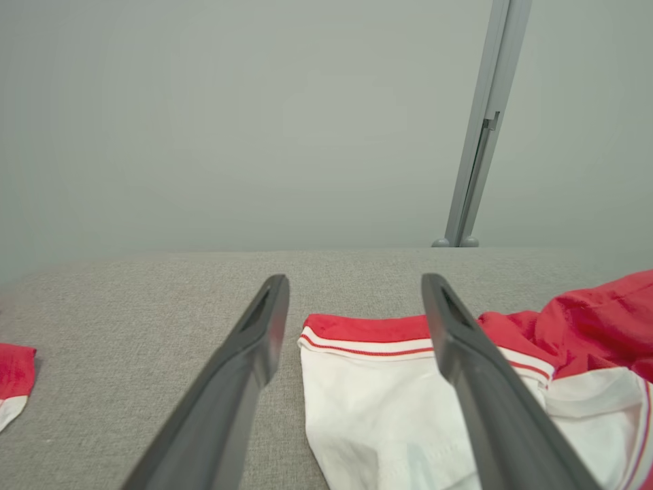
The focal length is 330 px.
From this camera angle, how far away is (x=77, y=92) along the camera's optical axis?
0.572 meters

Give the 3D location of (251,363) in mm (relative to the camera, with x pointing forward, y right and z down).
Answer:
(75, -17, 27)

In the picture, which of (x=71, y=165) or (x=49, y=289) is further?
(x=71, y=165)

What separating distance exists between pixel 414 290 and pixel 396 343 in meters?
0.103

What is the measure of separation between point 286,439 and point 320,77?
55.1 cm

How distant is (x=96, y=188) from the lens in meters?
0.646

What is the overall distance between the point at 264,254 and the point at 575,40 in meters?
0.659

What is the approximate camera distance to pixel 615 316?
190 millimetres

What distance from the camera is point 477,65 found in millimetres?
569

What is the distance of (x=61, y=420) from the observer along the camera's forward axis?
20.4cm

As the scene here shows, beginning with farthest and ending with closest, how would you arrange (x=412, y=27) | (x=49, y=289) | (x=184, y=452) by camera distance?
(x=412, y=27) → (x=49, y=289) → (x=184, y=452)

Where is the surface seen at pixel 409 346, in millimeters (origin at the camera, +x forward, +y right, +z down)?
(218, 56, 69)

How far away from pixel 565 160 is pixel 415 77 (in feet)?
1.222

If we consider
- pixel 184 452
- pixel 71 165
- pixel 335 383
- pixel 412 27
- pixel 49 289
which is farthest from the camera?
pixel 71 165

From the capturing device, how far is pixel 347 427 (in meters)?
0.168

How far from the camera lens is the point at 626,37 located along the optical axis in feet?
1.791

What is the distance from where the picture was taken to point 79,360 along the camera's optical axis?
0.248 meters

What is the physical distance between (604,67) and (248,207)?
0.727 meters

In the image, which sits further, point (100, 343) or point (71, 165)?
point (71, 165)

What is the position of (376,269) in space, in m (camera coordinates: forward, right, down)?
(0.359, 0.055, 0.026)

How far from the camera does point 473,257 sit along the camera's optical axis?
0.390 metres

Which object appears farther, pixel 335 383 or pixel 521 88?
pixel 521 88

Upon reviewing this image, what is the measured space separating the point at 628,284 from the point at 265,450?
0.258 metres
